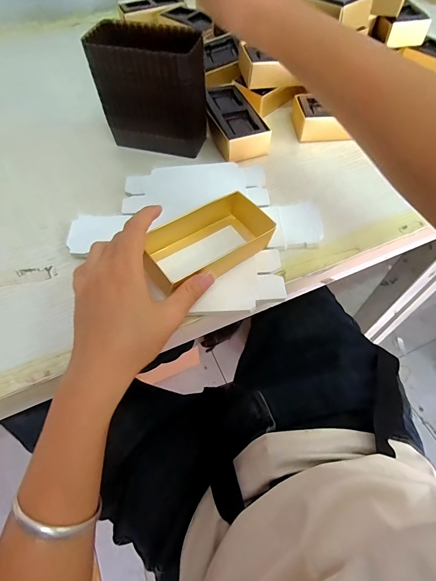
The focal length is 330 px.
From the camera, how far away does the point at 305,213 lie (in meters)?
0.340

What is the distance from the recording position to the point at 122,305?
22.5cm

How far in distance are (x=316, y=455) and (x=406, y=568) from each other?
0.148 metres

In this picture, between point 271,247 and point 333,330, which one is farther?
point 333,330

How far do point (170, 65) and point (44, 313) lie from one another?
0.267 meters

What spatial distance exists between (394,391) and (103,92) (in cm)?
49.3

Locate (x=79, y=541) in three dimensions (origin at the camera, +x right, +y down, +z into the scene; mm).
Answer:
(-86, 157, 206)

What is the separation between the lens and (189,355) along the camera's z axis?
100.5 centimetres

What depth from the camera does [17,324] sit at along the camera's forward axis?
0.980 ft

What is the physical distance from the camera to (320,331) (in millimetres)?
486

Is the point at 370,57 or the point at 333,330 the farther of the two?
the point at 333,330

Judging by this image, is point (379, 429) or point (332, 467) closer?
point (332, 467)

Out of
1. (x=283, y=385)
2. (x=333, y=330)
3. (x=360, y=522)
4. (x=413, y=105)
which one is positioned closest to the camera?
(x=413, y=105)

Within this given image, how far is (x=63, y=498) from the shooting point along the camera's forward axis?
0.664 ft

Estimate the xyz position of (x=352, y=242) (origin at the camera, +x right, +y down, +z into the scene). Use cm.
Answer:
(13.8, -4.9, 33.8)

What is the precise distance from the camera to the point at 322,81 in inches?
8.74

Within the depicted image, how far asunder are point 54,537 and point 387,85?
1.104 ft

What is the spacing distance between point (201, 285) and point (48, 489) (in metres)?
0.165

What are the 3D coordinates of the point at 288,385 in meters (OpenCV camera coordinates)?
(0.089, 0.120, 0.416)

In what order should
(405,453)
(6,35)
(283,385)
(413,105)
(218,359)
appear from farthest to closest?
(218,359) > (6,35) > (283,385) > (405,453) > (413,105)

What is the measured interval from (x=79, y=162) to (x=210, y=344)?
40.2 cm

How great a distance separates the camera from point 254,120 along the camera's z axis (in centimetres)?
39.7

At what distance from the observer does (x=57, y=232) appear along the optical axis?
13.72 inches
